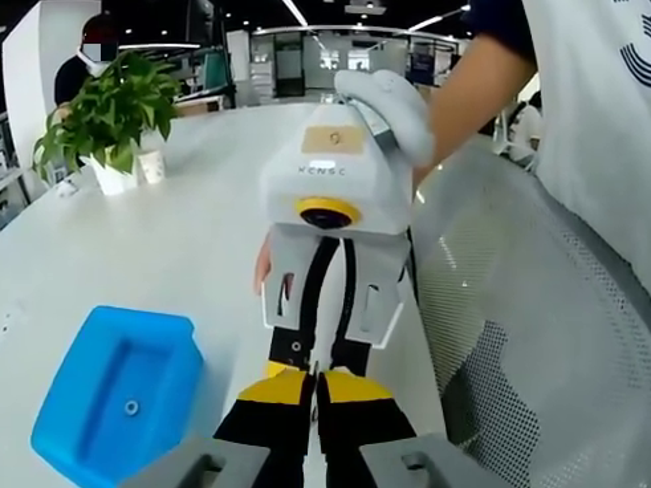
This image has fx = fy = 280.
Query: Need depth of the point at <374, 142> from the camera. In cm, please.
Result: Depth: 11.4cm.
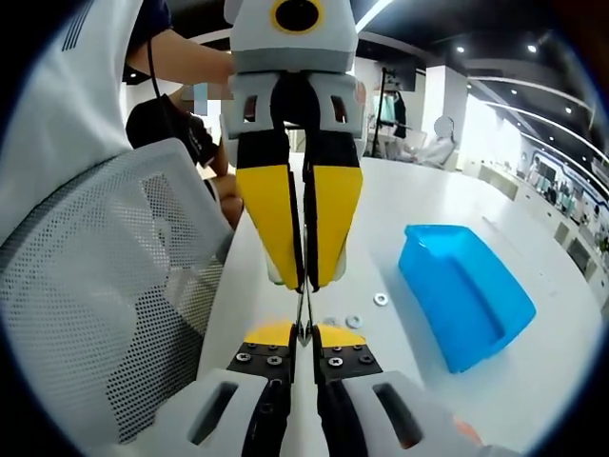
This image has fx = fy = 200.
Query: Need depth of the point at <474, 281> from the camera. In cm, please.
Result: Depth: 19.2cm.
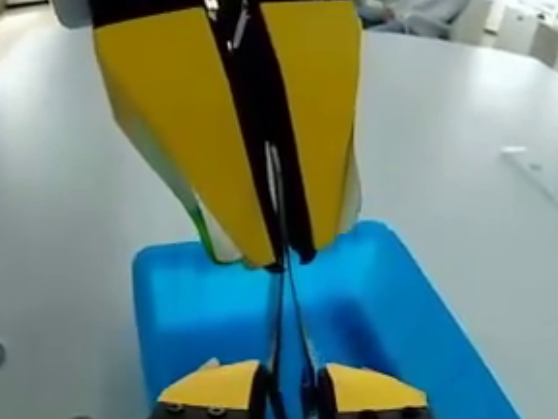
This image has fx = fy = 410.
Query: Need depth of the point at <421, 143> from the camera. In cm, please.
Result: Depth: 38.5cm.
